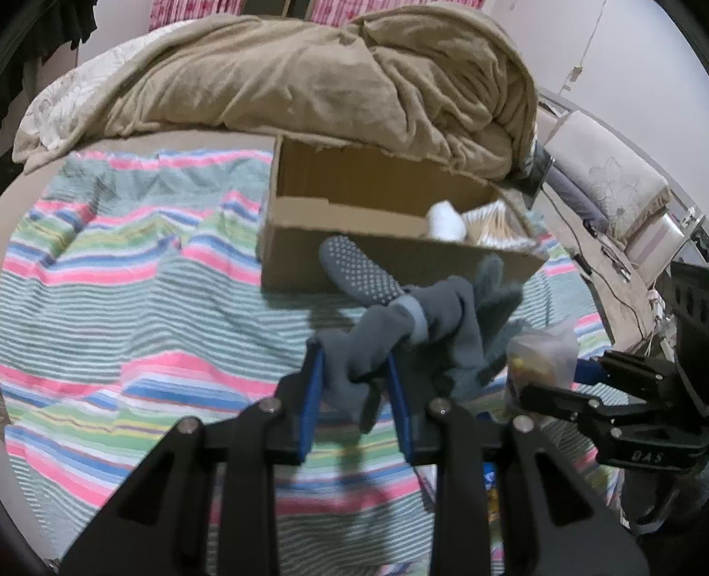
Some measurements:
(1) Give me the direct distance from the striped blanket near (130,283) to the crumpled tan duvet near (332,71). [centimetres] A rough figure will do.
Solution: approx. 44 cm
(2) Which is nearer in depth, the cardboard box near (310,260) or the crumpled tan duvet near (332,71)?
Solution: the cardboard box
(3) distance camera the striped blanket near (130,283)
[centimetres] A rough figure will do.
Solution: approx. 17 cm
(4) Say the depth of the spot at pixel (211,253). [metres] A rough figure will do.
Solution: approx. 0.18 m
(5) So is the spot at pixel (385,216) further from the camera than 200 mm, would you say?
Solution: yes
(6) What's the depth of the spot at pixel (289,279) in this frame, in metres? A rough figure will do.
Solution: approx. 0.18 m
